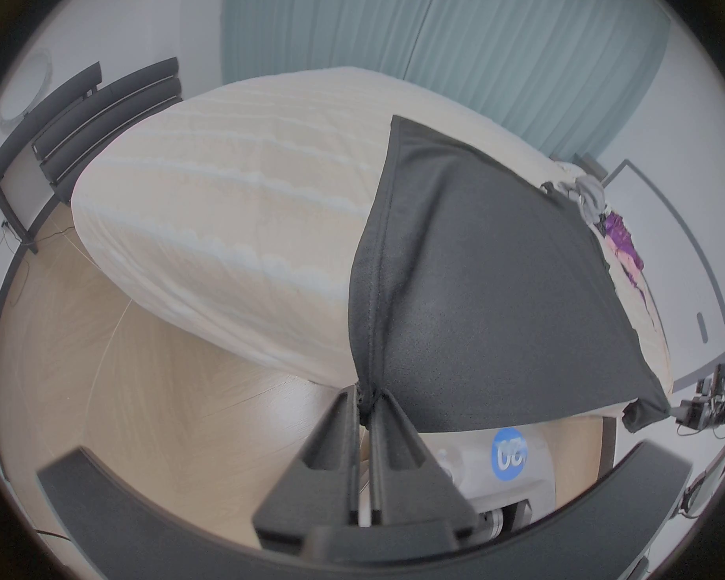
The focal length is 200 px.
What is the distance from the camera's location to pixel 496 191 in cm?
23.1

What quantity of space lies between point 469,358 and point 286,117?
0.38 metres

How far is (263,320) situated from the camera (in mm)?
175

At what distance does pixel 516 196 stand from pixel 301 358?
37.4cm

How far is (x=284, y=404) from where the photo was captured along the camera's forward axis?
0.44 m

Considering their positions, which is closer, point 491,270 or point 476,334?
point 476,334

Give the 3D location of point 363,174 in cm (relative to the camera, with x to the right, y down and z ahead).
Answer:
(0.1, -12.3, 19.9)

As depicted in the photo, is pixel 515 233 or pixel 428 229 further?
pixel 515 233

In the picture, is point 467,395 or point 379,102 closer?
point 467,395

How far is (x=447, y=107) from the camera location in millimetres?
592

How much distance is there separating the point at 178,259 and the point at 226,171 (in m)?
0.09

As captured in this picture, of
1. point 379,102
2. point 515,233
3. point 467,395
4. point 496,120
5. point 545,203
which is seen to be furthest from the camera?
point 496,120

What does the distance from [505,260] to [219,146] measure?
338 millimetres

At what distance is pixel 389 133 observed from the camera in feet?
0.90

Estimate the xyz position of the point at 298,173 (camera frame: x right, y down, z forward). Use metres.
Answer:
(-0.062, -0.113, 0.177)

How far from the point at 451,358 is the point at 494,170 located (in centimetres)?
31.5

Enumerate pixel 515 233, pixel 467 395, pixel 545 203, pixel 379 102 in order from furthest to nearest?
1. pixel 379 102
2. pixel 545 203
3. pixel 515 233
4. pixel 467 395

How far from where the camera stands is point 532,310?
0.16 meters

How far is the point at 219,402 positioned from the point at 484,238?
619 mm

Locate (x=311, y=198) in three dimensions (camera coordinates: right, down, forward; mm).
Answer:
(-44, -79, 164)

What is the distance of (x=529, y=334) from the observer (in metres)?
0.15

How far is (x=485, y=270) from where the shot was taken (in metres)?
0.17

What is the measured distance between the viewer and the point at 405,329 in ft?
0.45
